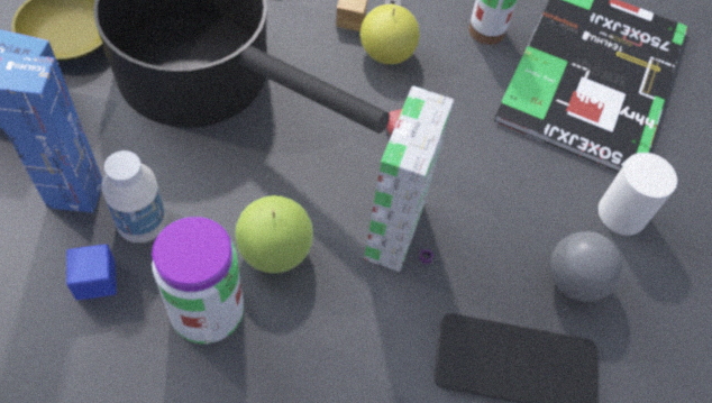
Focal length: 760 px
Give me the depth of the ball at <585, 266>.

Approximately 69.1 cm.

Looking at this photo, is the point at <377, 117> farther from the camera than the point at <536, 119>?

no

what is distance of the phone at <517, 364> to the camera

I'd say 69.4 cm.

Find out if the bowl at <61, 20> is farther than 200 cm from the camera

no

